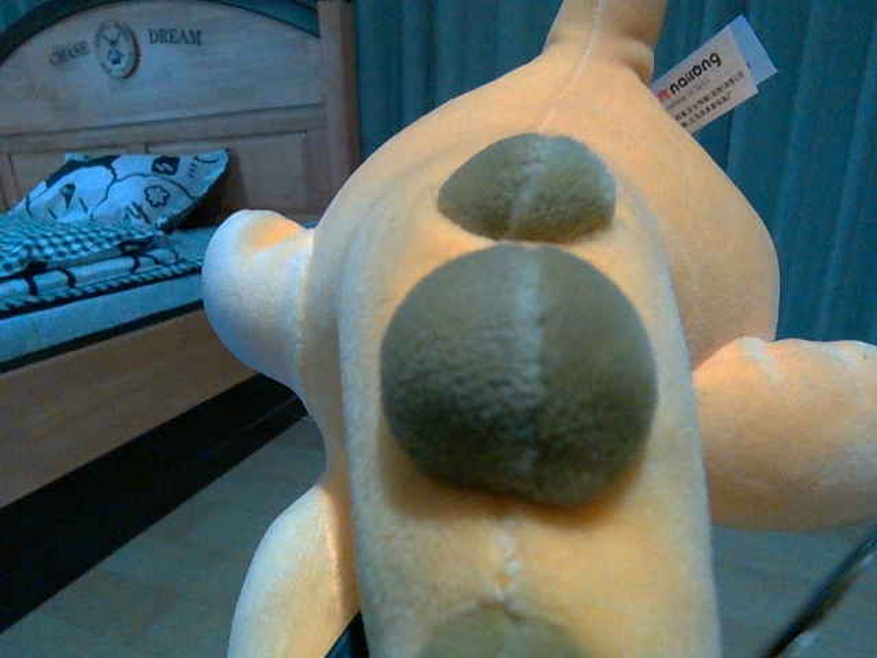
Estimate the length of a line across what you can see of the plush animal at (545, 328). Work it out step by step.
True span ~ 13.8 cm
Edge pixels: (217, 328), (774, 328)
Span in pixels = 774 - 217 = 557 px
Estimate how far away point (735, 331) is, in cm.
12.1
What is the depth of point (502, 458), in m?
0.067
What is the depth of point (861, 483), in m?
0.102
